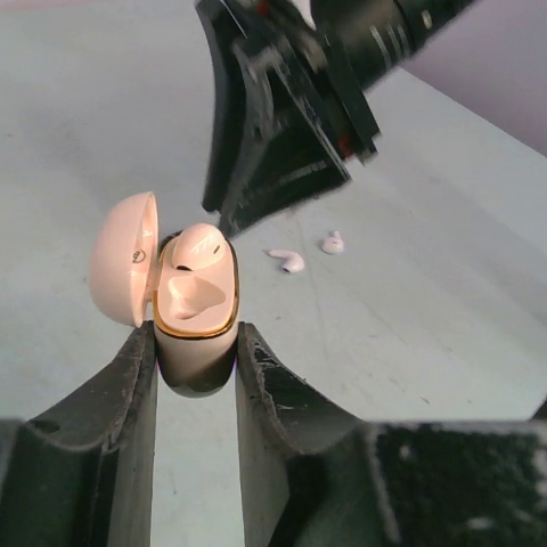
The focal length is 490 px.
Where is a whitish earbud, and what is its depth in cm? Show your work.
Pixel: (197, 247)
Endpoints: (173, 247), (226, 247)
Apparent size = 226 - 173 = 53 px
Physical size ≈ 1.5 cm
Depth = focal length * physical size / apparent size = 490 * 1.5 / 53 = 13.9 cm
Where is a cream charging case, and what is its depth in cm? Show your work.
Pixel: (137, 279)
Endpoints: (108, 214), (233, 351)
Apparent size = sqrt((233 - 108)^2 + (351 - 214)^2) = 185 px
Physical size ≈ 4.8 cm
Depth = focal length * physical size / apparent size = 490 * 4.8 / 185 = 12.7 cm
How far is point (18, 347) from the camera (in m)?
0.312
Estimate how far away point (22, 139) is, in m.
0.450
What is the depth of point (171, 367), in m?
0.126
